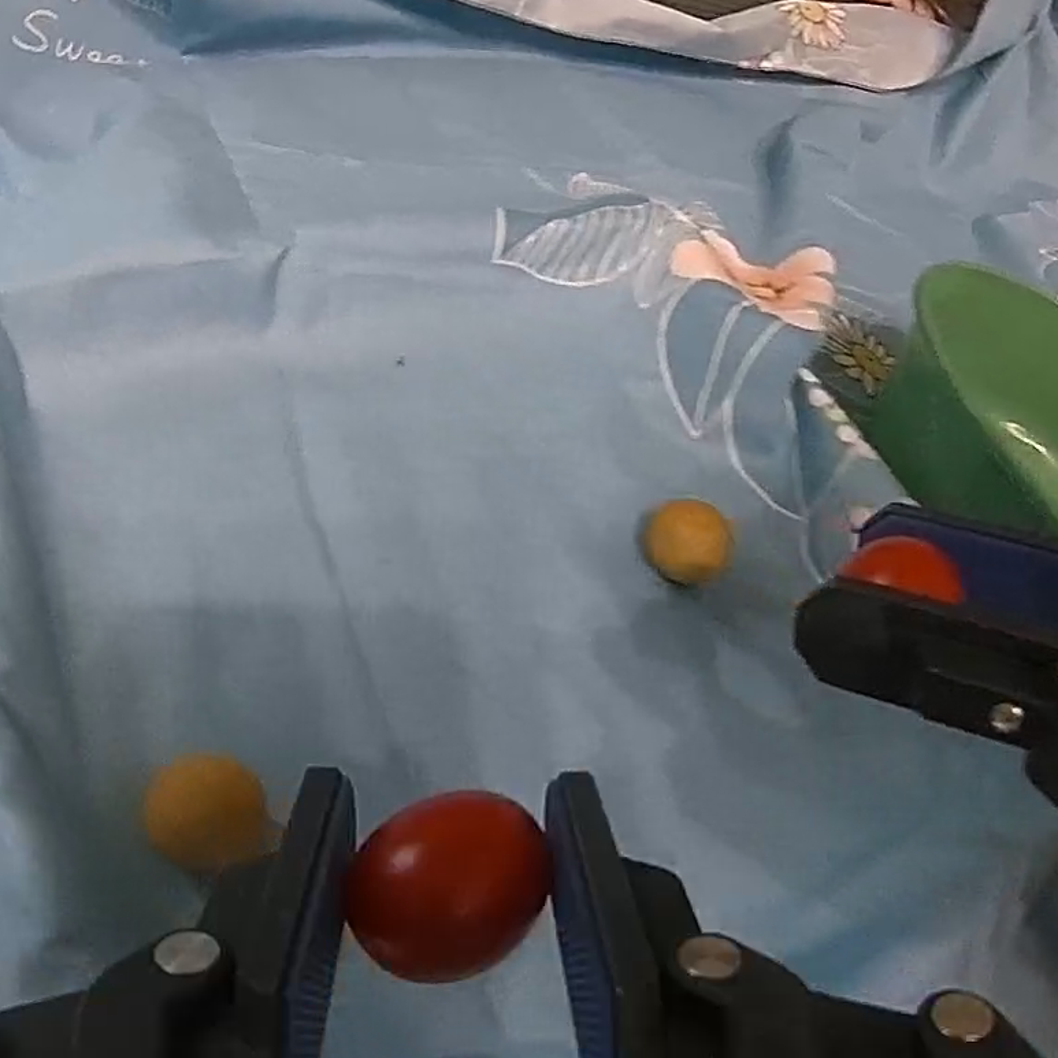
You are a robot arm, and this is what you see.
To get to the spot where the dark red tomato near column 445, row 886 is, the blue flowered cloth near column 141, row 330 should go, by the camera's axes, 3.9 inches right, 4.6 inches down and 5.7 inches back.
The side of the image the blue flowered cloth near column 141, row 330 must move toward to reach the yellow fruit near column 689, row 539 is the right.
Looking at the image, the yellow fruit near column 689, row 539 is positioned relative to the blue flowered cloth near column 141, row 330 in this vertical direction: down.
